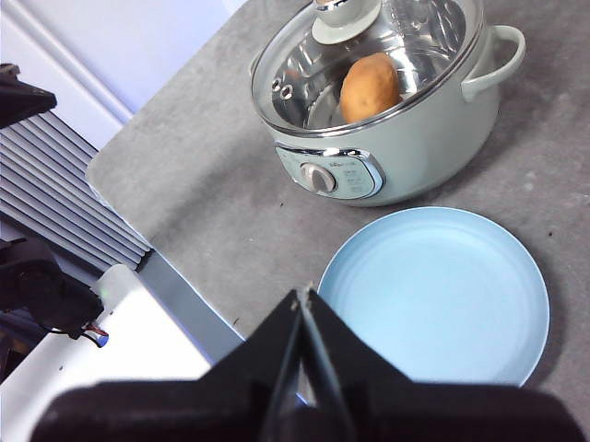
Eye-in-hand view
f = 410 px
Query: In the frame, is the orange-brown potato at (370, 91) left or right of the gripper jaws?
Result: Right.
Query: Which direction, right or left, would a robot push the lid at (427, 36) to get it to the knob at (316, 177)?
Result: Left.
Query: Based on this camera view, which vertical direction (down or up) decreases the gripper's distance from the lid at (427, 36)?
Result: Up.
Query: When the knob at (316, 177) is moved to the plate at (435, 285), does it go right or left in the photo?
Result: Right.
